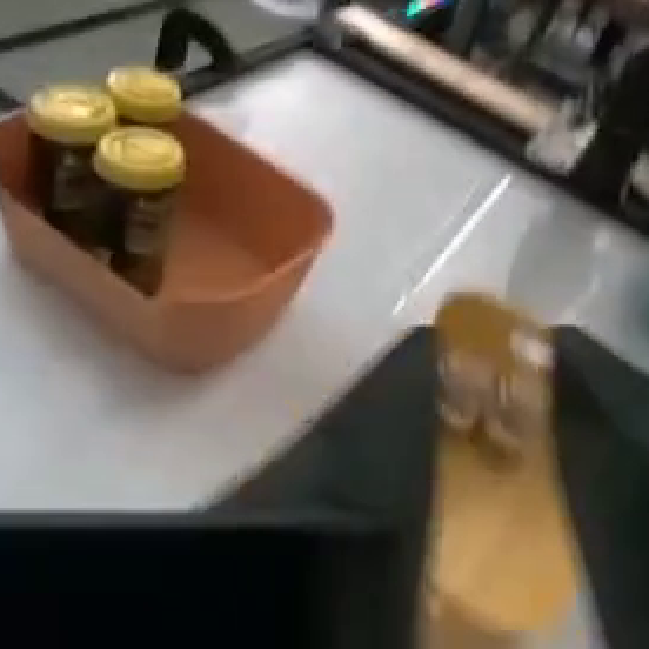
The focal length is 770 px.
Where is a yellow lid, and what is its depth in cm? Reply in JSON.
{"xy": [139, 154], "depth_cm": 44.6}
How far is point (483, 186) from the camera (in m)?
0.77
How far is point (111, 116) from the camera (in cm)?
46.4
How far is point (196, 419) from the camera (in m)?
0.45
